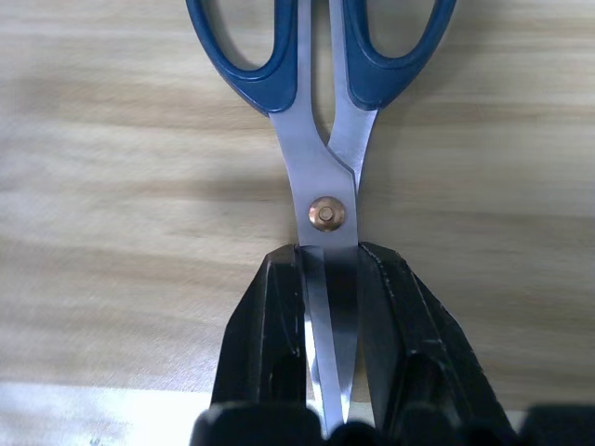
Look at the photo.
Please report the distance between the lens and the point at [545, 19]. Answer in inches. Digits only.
4.1
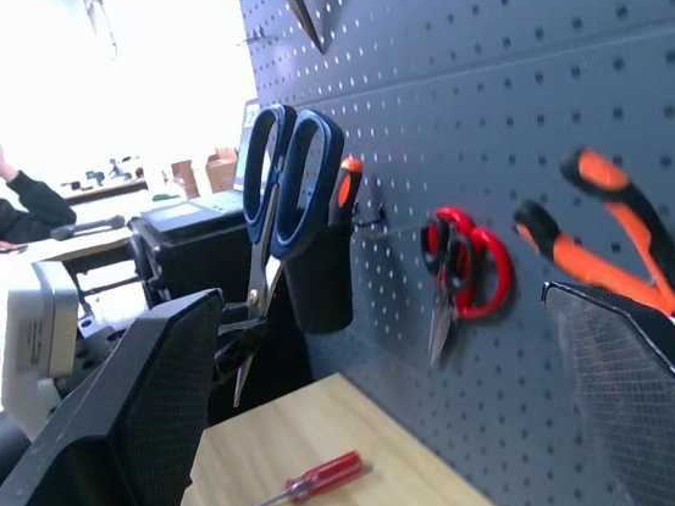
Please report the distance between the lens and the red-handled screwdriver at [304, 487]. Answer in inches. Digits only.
19.1
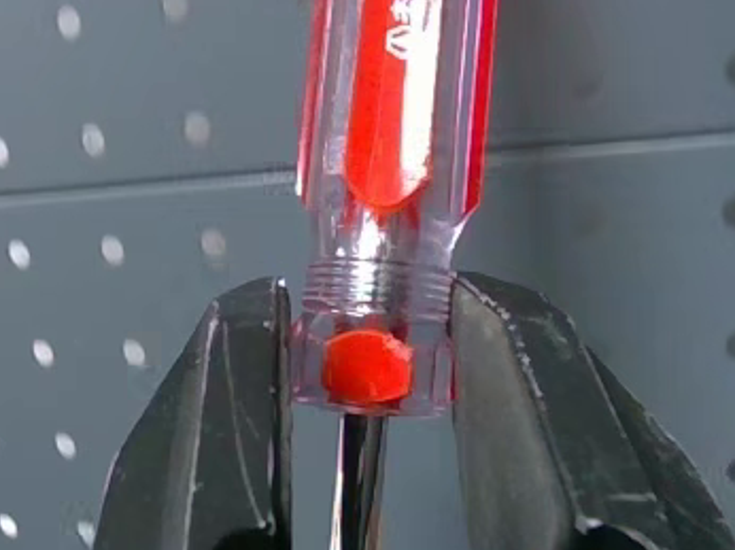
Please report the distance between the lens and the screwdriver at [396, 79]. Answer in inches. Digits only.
4.0
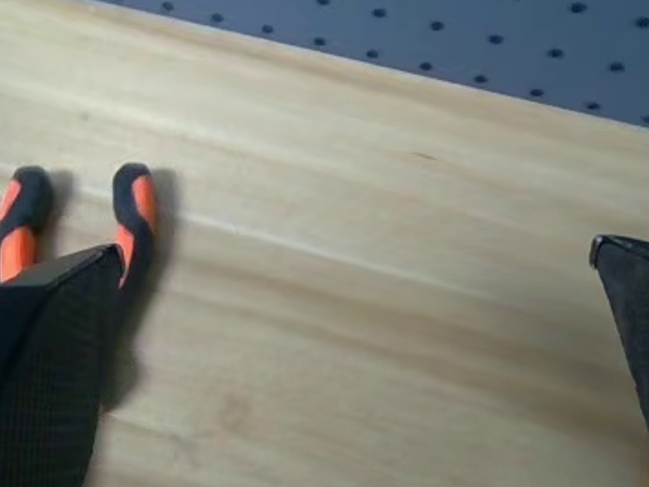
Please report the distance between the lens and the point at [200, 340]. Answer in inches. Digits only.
9.6
